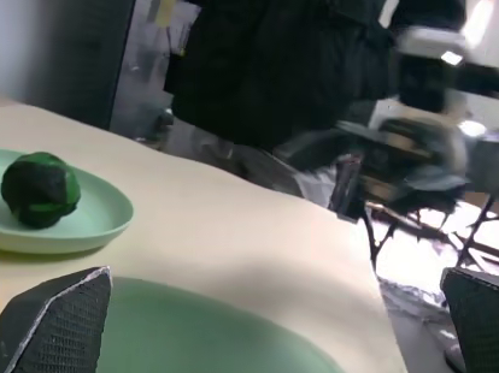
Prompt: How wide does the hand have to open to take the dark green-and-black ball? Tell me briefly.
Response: Approximately 5.7 centimetres.

